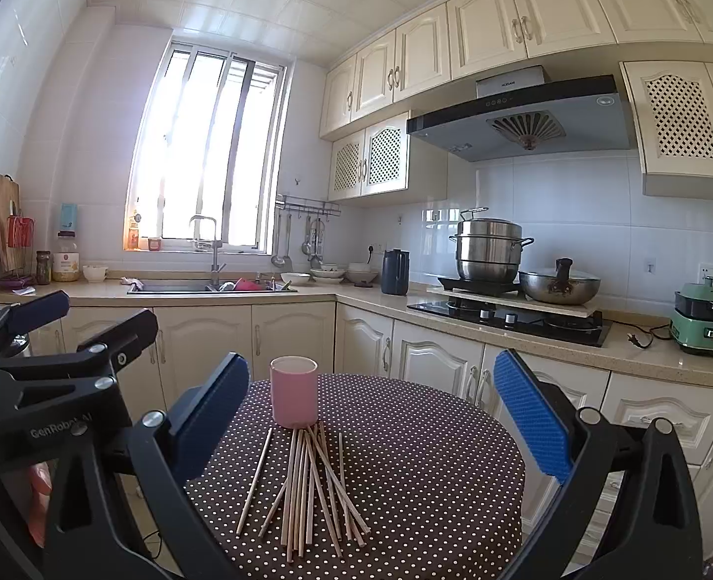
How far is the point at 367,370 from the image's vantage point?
4.401 ft

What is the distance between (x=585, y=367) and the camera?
0.611 meters

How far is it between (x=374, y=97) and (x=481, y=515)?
1.785 meters

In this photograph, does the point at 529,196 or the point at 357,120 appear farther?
the point at 357,120

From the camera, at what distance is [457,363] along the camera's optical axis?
960 millimetres

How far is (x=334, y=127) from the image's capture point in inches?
70.14

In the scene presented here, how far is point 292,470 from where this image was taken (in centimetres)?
36.2

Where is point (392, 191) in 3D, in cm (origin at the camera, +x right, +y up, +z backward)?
(18.8, 52.4, -155.5)

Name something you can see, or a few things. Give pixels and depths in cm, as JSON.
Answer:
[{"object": "pink cup", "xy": [294, 392], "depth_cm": 48.1}, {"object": "brown polka-dot cloth", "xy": [420, 456], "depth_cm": 42.3}]

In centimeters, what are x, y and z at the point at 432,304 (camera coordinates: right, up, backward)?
(33.2, -6.6, -130.6)

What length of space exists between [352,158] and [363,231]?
0.580m

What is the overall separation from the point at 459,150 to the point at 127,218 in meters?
1.811

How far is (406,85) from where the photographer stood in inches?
49.34

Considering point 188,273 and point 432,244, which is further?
point 432,244

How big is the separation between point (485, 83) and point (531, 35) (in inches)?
12.37

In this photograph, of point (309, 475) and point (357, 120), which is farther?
point (357, 120)

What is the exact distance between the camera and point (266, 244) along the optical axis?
1880 millimetres

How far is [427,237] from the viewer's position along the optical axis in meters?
1.783
